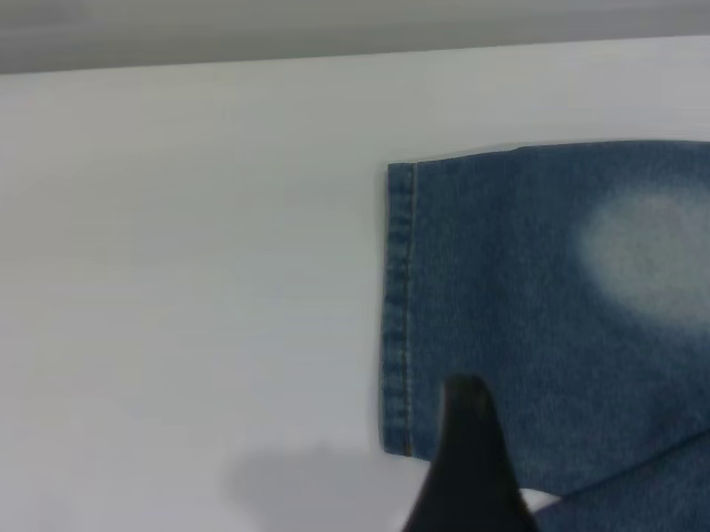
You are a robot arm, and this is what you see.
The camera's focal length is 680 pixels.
How far is the unprinted leg at (533, 299) from where the picture was taken in cm? 41.4 centimeters
How far is the surface at (280, 165) from where the picture was taken in cm? 45.1 centimeters
How far is the leg hems at (398, 310) from where the picture was taken in cm? 41.8 centimeters
